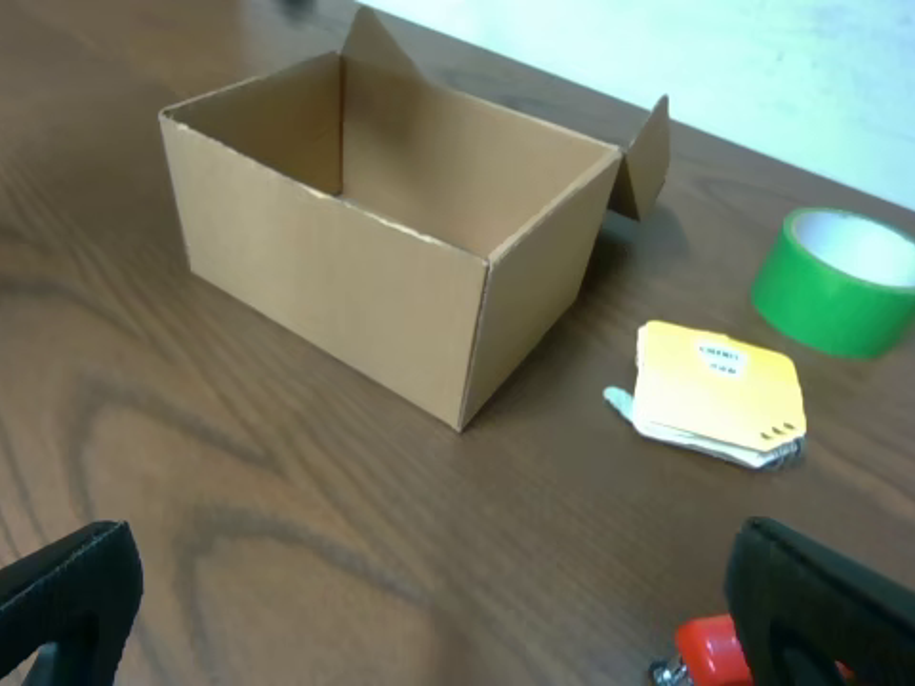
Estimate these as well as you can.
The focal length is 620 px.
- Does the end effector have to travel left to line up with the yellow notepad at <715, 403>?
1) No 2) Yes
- 1
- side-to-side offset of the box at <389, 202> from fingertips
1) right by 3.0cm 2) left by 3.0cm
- 2
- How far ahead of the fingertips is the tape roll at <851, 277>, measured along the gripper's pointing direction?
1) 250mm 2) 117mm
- 1
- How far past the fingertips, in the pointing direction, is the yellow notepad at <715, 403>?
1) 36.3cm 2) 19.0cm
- 2
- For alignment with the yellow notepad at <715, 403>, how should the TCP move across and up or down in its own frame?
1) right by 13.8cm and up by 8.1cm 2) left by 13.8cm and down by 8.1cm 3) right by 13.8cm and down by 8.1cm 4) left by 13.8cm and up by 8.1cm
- 3
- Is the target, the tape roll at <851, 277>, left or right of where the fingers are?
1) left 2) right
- 2
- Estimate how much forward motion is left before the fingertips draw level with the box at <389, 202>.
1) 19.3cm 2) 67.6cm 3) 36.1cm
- 3
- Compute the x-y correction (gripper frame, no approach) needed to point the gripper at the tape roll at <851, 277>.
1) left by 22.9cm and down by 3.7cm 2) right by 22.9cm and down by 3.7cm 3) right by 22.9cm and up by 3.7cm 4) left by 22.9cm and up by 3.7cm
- 2
